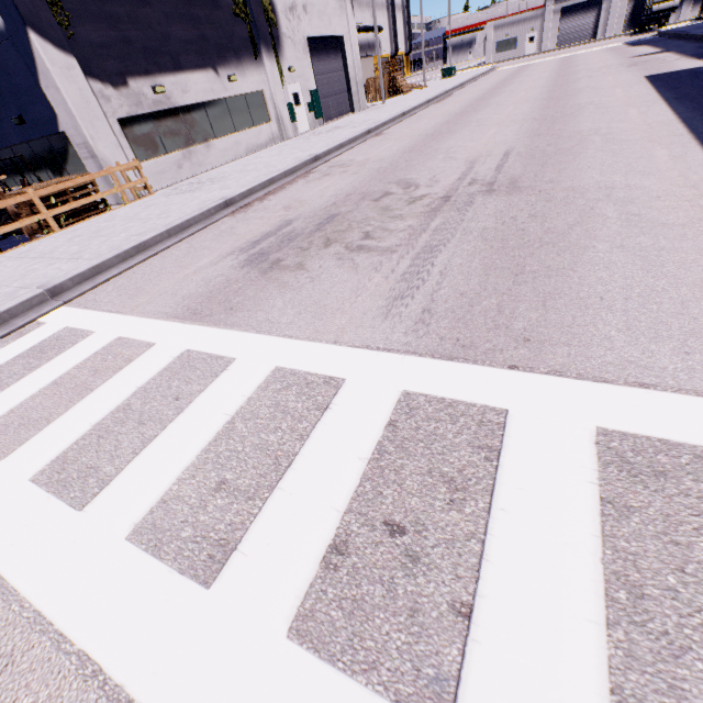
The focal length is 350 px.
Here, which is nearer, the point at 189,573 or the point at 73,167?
the point at 189,573

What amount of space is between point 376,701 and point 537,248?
4859mm

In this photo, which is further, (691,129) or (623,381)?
(691,129)

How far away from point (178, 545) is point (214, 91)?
65.0 feet

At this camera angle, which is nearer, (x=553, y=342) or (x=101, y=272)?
(x=553, y=342)

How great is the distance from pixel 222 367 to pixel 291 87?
23179 mm

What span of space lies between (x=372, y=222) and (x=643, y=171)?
15.7 ft

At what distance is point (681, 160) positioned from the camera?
6.22 metres

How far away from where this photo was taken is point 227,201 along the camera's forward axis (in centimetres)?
974

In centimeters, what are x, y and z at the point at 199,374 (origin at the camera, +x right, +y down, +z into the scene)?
(-167, 25, 385)

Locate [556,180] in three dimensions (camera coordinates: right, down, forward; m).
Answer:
(3.87, -3.23, 6.64)

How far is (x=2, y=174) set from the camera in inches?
632

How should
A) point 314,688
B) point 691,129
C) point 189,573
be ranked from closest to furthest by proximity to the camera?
point 314,688 → point 189,573 → point 691,129

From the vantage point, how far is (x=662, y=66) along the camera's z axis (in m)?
16.4

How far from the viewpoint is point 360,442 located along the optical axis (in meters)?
2.72

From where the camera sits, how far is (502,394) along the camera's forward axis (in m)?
2.83

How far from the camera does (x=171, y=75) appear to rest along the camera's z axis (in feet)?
47.0

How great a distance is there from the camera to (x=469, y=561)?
76.7 inches

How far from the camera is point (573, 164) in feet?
23.7

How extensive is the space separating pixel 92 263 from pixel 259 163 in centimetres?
933

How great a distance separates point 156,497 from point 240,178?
39.4 ft

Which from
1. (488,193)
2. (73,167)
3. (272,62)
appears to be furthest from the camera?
(272,62)

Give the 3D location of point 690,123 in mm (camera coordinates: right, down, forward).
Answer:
(7697, -5177, 7984)
